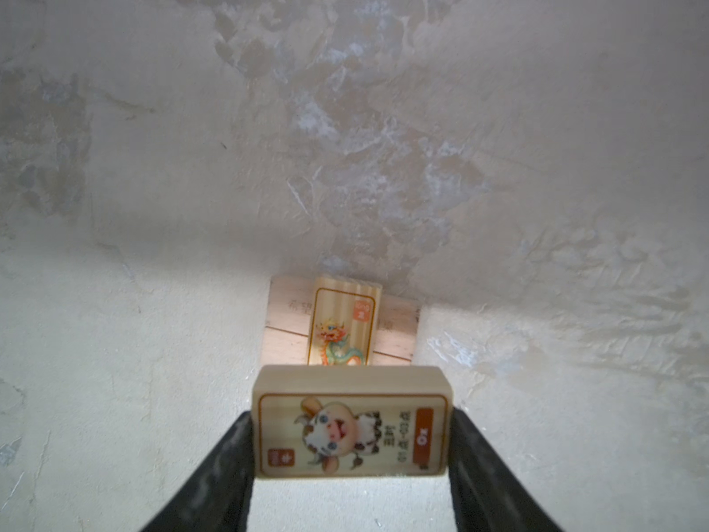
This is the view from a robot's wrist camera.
depth check: the dragon-print plank at pixel (343, 327) vs the ox-print plank at pixel (352, 428), which is farther
I'd go with the dragon-print plank.
Check which of the surface at (300, 408) and the surface at (139, 77) is farther from the camera.
My answer is the surface at (139, 77).
Would you say the surface at (539, 226) lies more than 6 cm from where the camera is?
Yes
Which is the far one, the surface at (99, 381) or the surface at (641, 263)?
Looks like the surface at (99, 381).
